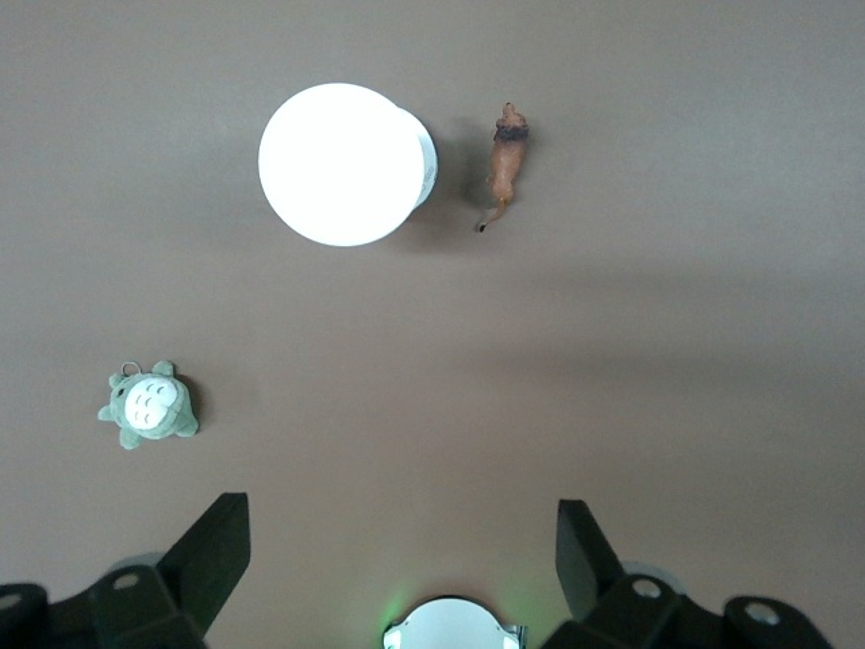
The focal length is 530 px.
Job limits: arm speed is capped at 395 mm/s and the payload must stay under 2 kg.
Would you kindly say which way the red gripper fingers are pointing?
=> The fingers are black, pointing up and inward
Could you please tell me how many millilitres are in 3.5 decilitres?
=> 350 millilitres
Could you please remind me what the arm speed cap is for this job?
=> 395 mm/s
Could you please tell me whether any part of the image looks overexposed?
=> Yes, the round white object's top
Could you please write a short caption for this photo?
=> A robot gripper hovers over a plain surface holding a small plush toy, an animal figurine and a round white object.
What is the distance between the camera and the lion statue @ column 507, row 166? Reply in plain English.
=> 528 mm or so.
